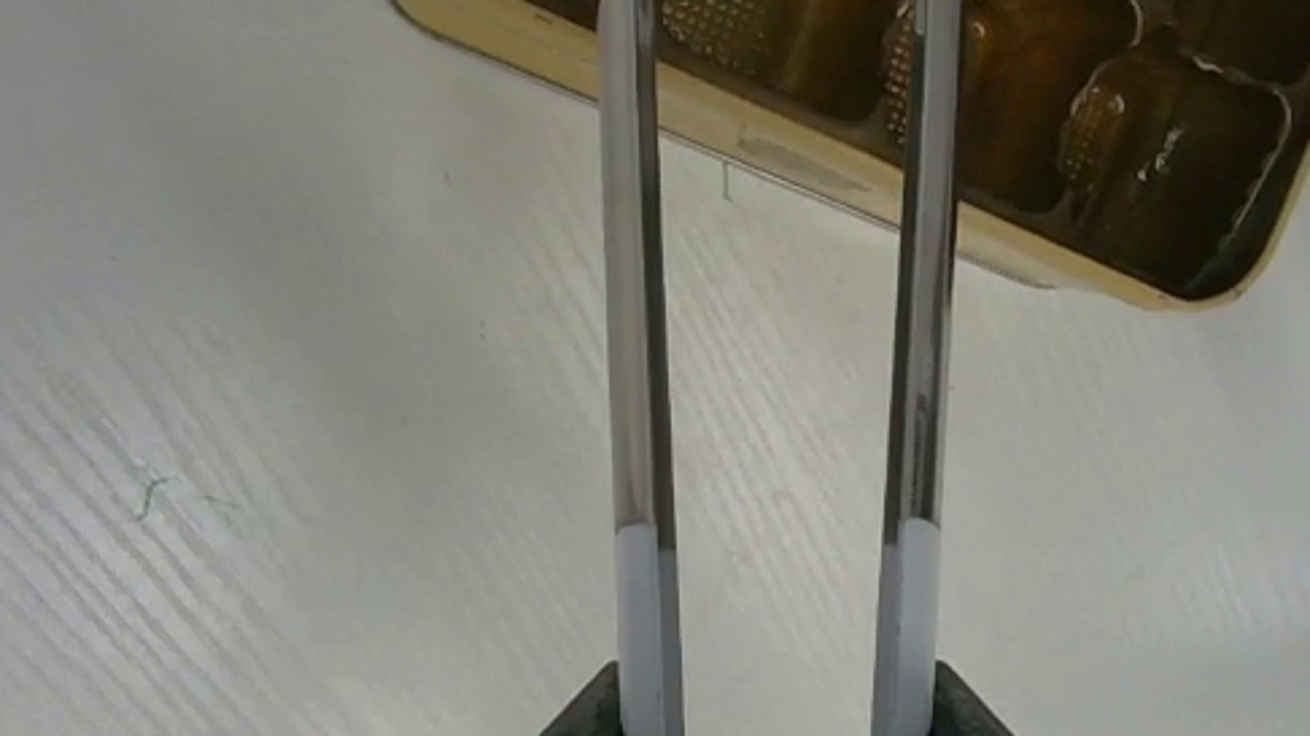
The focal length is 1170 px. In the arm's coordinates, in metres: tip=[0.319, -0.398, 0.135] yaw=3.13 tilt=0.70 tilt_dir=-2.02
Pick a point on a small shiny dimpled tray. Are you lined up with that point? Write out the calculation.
Small shiny dimpled tray: at (1168, 1)
Where the gripper would land if lowered straight down: (604, 490)
Gap right in the image ~ 0.100 m
Gap up in the image ~ 0.097 m
Image right, in the arm's axes = (cos(yaw), sin(yaw)) = (cos(3.13), sin(3.13)) = (-1.000, 0.012)
Image up, in the arm's axes = (-sin(yaw), cos(yaw)) = (-0.012, -1.000)
Move = gap right * image right + gap up * image up = 0.100 * (-1.000, 0.012) + 0.097 * (-0.012, -1.000) = (-0.101, -0.096) m
Target = tip + move = (0.319, -0.398) + (-0.101, -0.096) = (0.218, -0.494) m
Distance to move = sqrt((-0.101)**2 + (-0.096)**2) = 0.139 m
Lined up (within 0.02 m)? 0.139 >= 0.02, so no
